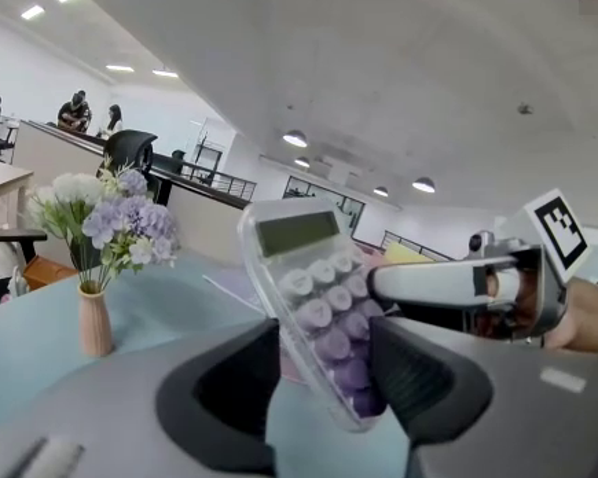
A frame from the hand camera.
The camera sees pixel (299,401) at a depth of 355 millimetres.
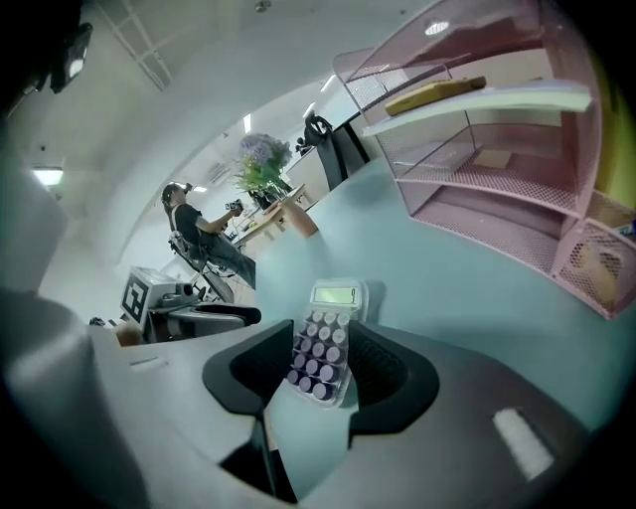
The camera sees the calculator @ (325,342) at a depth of 152 millimetres.
